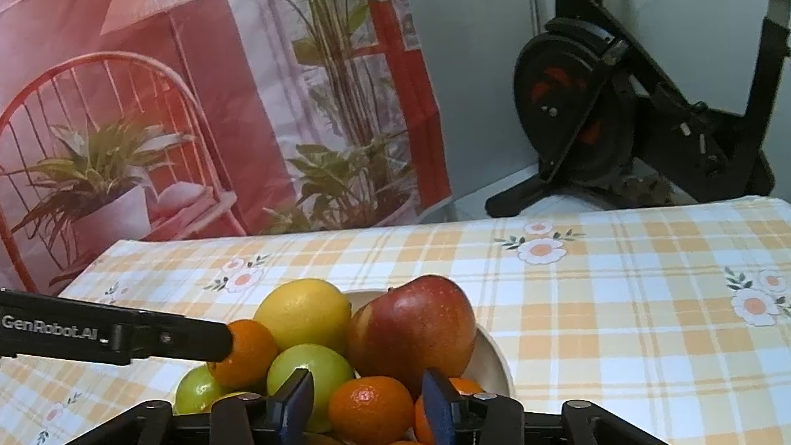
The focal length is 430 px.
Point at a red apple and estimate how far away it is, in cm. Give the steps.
Position in the image: (420, 324)
Opposite edges: (353, 366), (473, 310)
Size in pixels = sqrt((473 - 353)^2 + (366 - 310)^2) = 132 px
Actual size: about 6.5 cm
Distance from the camera = focal length * actual size / size in pixels = 430 * 6.5 / 132 = 21.2 cm
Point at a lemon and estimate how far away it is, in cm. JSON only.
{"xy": [305, 311], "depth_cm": 24.0}
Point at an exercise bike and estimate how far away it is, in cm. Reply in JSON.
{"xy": [596, 106], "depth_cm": 95.7}
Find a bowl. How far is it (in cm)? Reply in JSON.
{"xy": [488, 368], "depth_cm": 20.6}
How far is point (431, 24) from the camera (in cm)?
110.6
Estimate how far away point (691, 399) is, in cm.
16.8
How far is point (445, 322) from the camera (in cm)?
19.4
